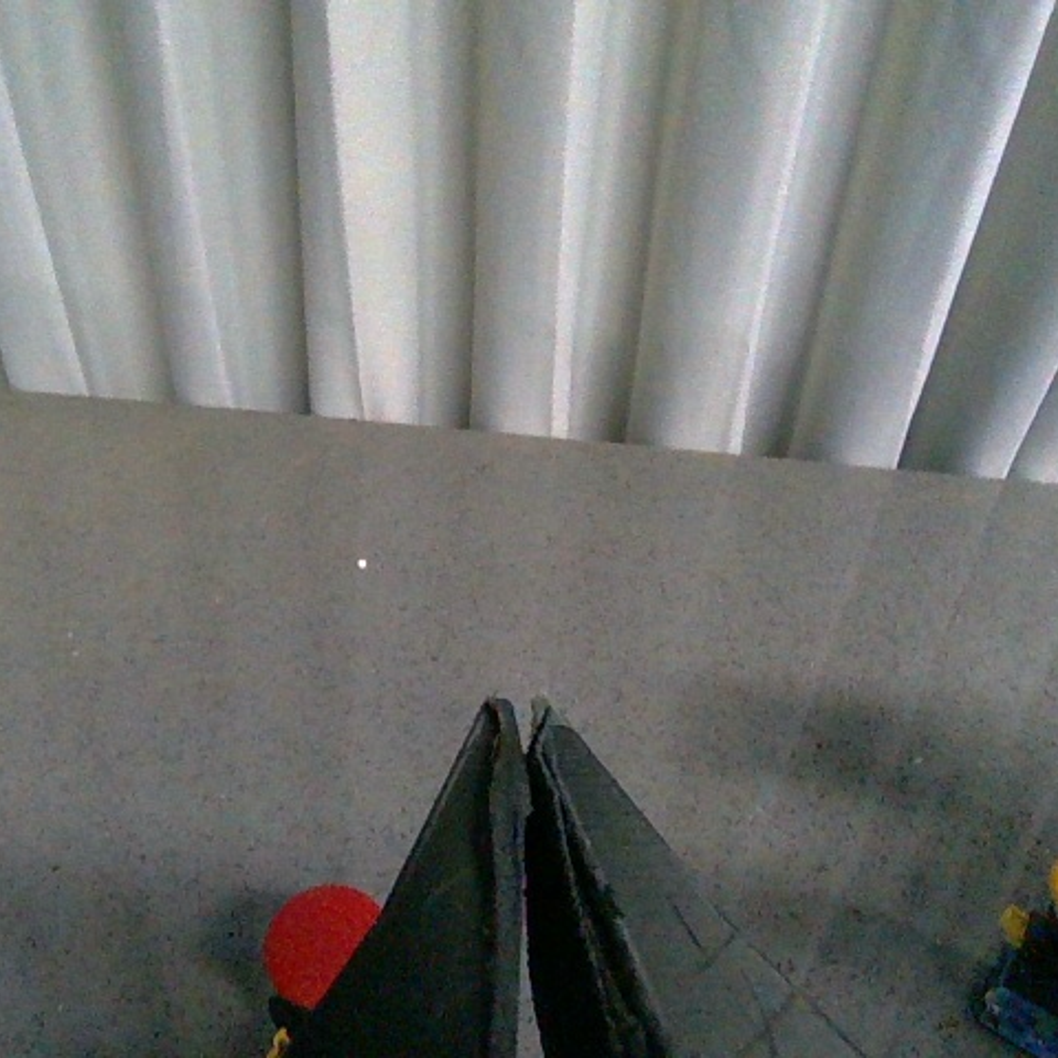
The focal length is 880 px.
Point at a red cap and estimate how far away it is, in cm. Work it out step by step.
Pixel: (318, 944)
Edge pixels: (276, 990), (347, 887)
Span in pixels = sqrt((347 - 276)^2 + (990 - 887)^2) = 125 px
Real span ≈ 3.6 cm
Distance from the camera = focal length * real span / span in pixels = 880 * 3.6 / 125 = 25.3 cm
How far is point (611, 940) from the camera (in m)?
0.07
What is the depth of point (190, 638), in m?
0.49
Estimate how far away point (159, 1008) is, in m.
0.31
